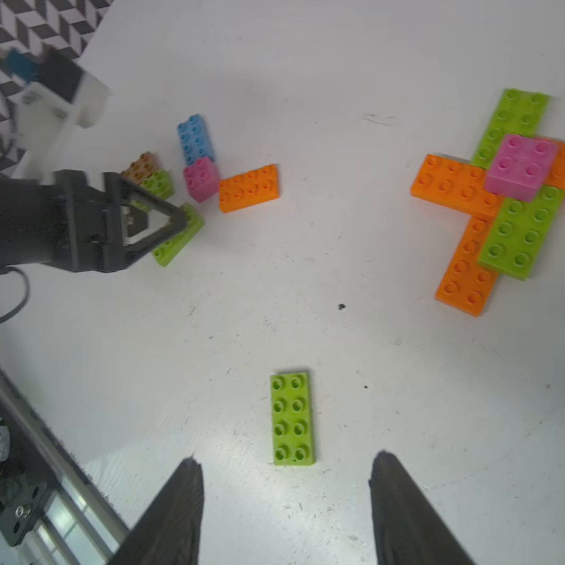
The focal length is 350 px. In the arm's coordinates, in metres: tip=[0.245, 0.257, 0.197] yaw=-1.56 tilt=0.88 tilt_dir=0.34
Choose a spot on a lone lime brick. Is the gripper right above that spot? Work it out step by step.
Lone lime brick: at (292, 419)
Where the gripper would land: (344, 428)
Offset right in the picture ≈ -0.037 m
Offset up in the picture ≈ 0.004 m
Picture right, in the arm's axes = (cos(yaw), sin(yaw)) = (cos(-1.56), sin(-1.56)) = (0.011, -1.000)
Picture up, in the arm's axes = (-sin(yaw), cos(yaw)) = (1.000, 0.011)
Move = offset right × picture right + offset up × picture up = -0.037 × (0.011, -1.000) + 0.004 × (1.000, 0.011) = (0.004, 0.037) m
Target = tip + move = (0.245, 0.257) + (0.004, 0.037) = (0.249, 0.294) m
Length of the move = √(0.004² + 0.037²) = 0.037 m
Lined up (within 0.02 m)? 0.037 ≥ 0.02, so no
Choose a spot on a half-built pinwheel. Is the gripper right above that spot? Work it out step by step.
Half-built pinwheel: at (522, 166)
Where the gripper would land: (344, 428)
Offset right in the picture ≈ 0.131 m
Offset up in the picture ≈ 0.154 m
Picture right, in the arm's axes = (cos(yaw), sin(yaw)) = (cos(-1.56), sin(-1.56)) = (0.011, -1.000)
Picture up, in the arm's axes = (-sin(yaw), cos(yaw)) = (1.000, 0.011)
Move = offset right × picture right + offset up × picture up = 0.131 × (0.011, -1.000) + 0.154 × (1.000, 0.011) = (0.155, -0.129) m
Target = tip + move = (0.245, 0.257) + (0.155, -0.129) = (0.400, 0.128) m
Length of the move = √(0.155² + (-0.129)²) = 0.202 m
Lined up (within 0.02 m)? 0.202 ≥ 0.02, so no
